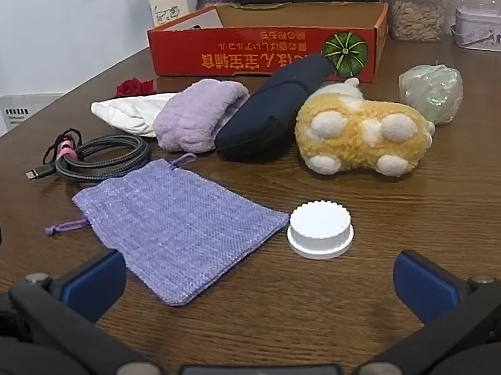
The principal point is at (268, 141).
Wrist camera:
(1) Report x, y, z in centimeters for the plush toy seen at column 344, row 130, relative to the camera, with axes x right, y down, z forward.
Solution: (5.8, -1.9, 29.2)
